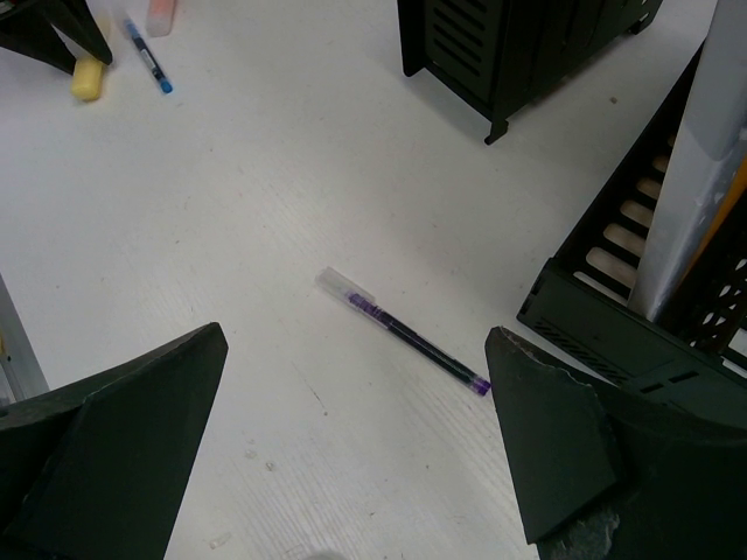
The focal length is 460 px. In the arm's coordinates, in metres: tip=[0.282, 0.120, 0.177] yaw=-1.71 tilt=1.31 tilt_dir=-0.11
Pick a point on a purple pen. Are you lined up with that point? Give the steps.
Purple pen: pixel (330, 279)
Spot straight below the gripper: (388, 413)
Offset right in the image ≈ -0.042 m
Offset up in the image ≈ 0.096 m
Image right, in the arm's axes = (cos(yaw), sin(yaw)) = (cos(-1.71), sin(-1.71)) = (-0.139, -0.990)
Image up, in the arm's axes = (-sin(yaw), cos(yaw)) = (0.990, -0.139)
Move = offset right * image right + offset up * image up = -0.042 * (-0.139, -0.990) + 0.096 * (0.990, -0.139) = (0.101, 0.028) m
New position = tip + move = (0.282, 0.120) + (0.101, 0.028) = (0.383, 0.148) m
Distance to move = sqrt(0.101^2 + 0.028^2) = 0.105 m
Lined up (within 0.02 m)? 0.105 >= 0.02, so no
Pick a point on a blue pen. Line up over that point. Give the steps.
Blue pen: pixel (146, 55)
Spot straight below the gripper: (388, 413)
Offset right in the image ≈ -0.234 m
Offset up in the image ≈ 0.340 m
Image right, in the arm's axes = (cos(yaw), sin(yaw)) = (cos(-1.71), sin(-1.71)) = (-0.139, -0.990)
Image up, in the arm's axes = (-sin(yaw), cos(yaw)) = (0.990, -0.139)
Move = offset right * image right + offset up * image up = -0.234 * (-0.139, -0.990) + 0.340 * (0.990, -0.139) = (0.369, 0.184) m
New position = tip + move = (0.282, 0.120) + (0.369, 0.184) = (0.651, 0.304) m
Distance to move = sqrt(0.369^2 + 0.184^2) = 0.412 m
Lined up already (within 0.02 m)? 0.412 >= 0.02, so no
